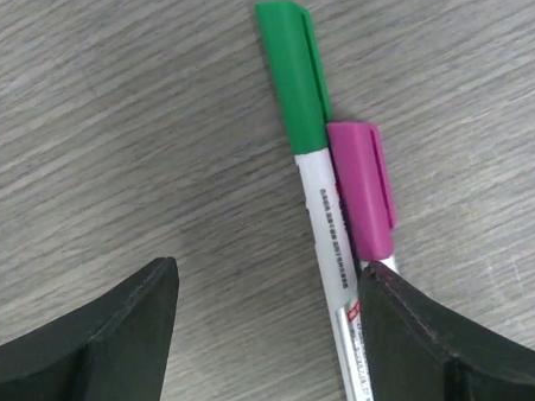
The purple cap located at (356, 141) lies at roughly 14.1 cm from the camera.
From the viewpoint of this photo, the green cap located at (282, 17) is 13.6 cm away.
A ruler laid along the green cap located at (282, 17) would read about 4.1 cm.
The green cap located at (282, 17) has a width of 1.4 cm.
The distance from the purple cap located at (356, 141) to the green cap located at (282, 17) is 3.9 cm.
